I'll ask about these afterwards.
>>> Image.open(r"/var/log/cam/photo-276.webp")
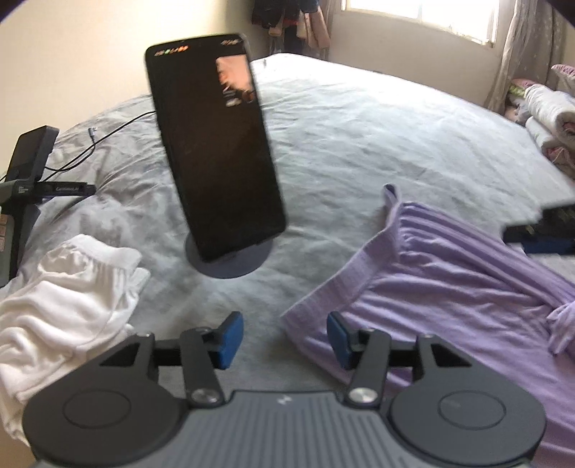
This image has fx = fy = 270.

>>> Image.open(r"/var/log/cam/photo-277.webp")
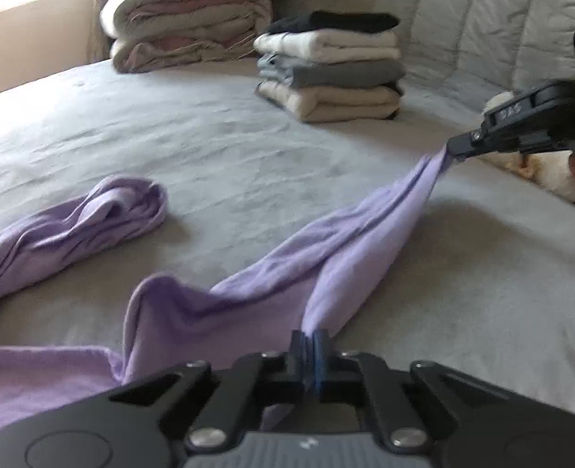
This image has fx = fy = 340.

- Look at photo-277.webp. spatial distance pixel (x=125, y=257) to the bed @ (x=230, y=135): 25 centimetres
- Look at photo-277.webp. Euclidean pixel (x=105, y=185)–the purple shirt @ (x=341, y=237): 18 centimetres
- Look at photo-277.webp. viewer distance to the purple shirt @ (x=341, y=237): 21 centimetres
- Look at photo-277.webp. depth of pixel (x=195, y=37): 91 centimetres
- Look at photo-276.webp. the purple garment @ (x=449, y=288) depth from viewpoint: 21 centimetres
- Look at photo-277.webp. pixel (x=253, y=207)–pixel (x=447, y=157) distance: 18 centimetres
